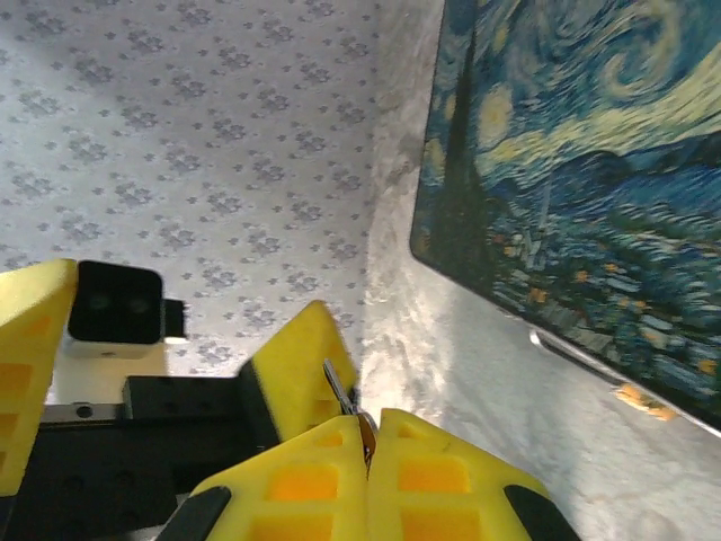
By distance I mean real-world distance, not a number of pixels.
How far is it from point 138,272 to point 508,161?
0.633 feet

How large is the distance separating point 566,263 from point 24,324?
0.564 ft

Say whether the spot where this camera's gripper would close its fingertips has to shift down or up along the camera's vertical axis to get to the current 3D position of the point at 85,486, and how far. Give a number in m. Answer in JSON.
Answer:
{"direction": "down", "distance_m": 0.037}

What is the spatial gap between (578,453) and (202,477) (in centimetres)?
21.5

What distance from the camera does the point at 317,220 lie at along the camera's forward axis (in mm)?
719

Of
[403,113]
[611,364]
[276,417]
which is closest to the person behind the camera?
[611,364]

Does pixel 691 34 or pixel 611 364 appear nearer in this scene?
pixel 691 34

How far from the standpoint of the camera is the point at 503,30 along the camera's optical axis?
0.215 metres

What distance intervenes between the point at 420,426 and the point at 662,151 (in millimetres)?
113

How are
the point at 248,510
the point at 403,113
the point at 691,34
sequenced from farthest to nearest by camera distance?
the point at 403,113
the point at 691,34
the point at 248,510

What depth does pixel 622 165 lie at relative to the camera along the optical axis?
144mm

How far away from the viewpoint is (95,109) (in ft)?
2.079

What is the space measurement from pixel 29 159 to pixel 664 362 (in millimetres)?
755

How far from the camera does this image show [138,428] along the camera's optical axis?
17.7cm

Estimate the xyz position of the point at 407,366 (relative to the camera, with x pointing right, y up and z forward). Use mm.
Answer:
(54, -114, 523)

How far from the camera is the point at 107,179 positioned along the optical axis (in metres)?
0.635

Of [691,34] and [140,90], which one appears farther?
[140,90]

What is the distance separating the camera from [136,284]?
0.223 m

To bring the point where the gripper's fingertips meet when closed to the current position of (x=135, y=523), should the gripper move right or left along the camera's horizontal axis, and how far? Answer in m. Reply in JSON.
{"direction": "left", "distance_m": 0.077}

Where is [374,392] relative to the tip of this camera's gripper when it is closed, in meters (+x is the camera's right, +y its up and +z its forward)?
(0.017, -0.139, 0.538)

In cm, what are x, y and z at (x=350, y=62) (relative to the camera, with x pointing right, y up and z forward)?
(-1.9, 35.4, 74.3)

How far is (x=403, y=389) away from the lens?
52.6 cm

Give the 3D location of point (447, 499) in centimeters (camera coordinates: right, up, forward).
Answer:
(1.2, -3.2, 6.0)

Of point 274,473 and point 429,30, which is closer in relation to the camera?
point 274,473

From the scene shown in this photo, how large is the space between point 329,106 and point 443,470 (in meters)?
0.731

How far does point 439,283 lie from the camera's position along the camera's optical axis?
1.487 ft

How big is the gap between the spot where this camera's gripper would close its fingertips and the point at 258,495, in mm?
35
